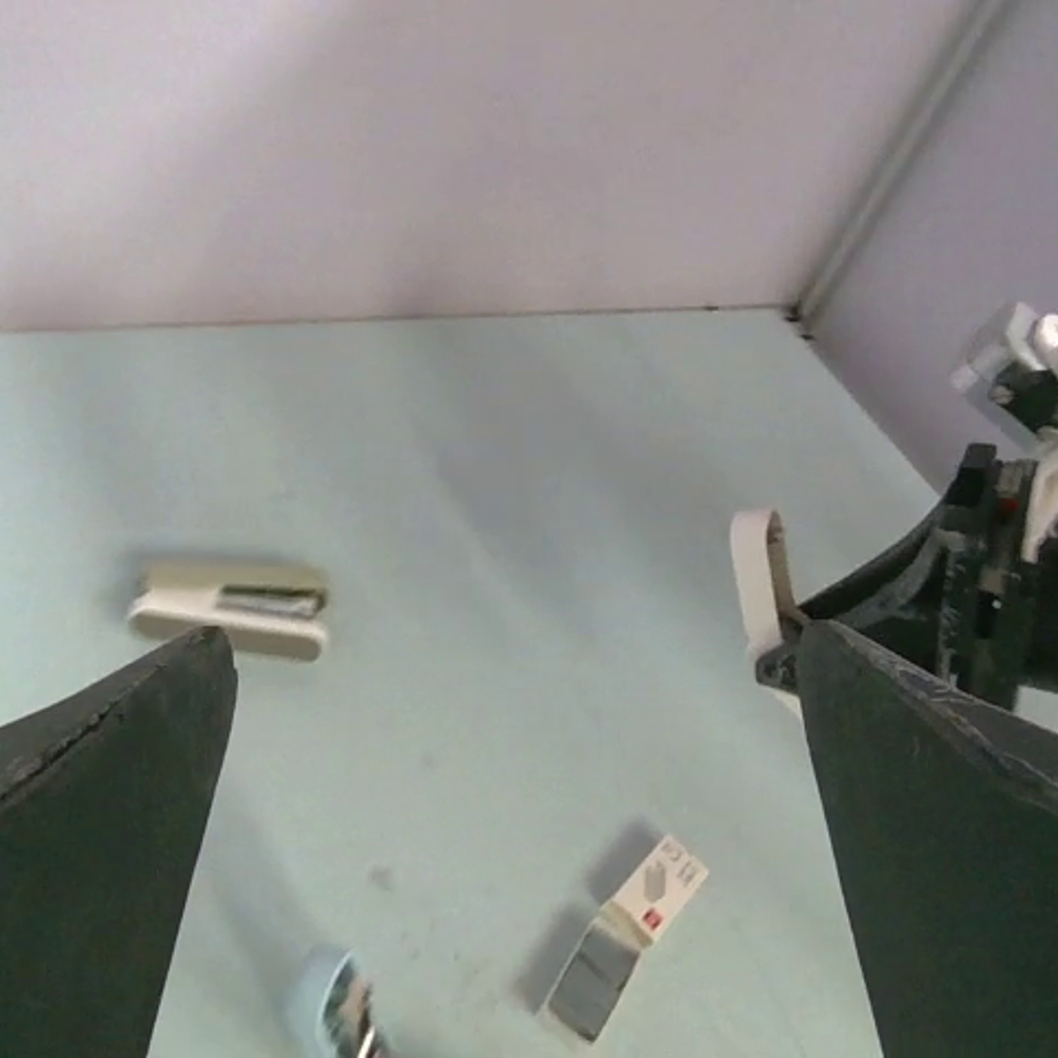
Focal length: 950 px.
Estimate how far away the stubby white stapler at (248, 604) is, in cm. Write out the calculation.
Real span: about 9.5 cm
Edge pixels: (143, 587), (319, 616)
Apparent span = sqrt((319 - 143)^2 + (616 - 587)^2) = 178 px
Depth = focal length * real span / apparent span = 950 * 9.5 / 178 = 50.7 cm
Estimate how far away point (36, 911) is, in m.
0.09
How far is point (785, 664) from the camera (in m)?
0.40
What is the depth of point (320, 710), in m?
0.52
